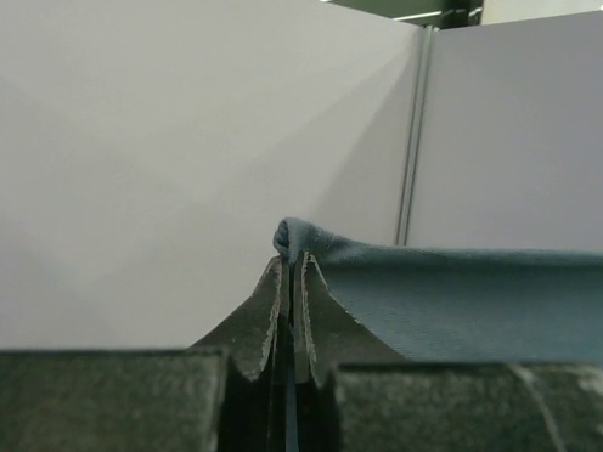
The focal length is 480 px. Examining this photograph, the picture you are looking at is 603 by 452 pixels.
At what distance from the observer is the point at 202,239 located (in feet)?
3.035

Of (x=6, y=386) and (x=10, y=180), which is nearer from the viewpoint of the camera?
(x=6, y=386)

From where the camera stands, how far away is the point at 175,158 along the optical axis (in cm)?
85.0

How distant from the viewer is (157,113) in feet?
2.656

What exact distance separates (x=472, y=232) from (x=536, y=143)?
0.243m

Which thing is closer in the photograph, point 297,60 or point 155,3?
point 155,3

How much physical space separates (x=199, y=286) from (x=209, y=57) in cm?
43.7

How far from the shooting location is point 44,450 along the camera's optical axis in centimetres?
3.0

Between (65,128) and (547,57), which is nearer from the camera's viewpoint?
(65,128)

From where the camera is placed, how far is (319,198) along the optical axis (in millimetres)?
1068

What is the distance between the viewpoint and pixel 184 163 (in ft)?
2.829

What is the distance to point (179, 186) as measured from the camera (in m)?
0.869

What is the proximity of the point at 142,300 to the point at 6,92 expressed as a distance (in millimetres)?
417

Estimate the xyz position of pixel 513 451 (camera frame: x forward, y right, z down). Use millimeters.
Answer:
(30, 13, 14)

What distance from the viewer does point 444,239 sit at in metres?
1.166

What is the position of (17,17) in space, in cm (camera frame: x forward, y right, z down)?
(65.7, -40.7, -29.8)

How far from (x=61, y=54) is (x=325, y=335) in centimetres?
77.2

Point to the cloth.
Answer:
(485,300)
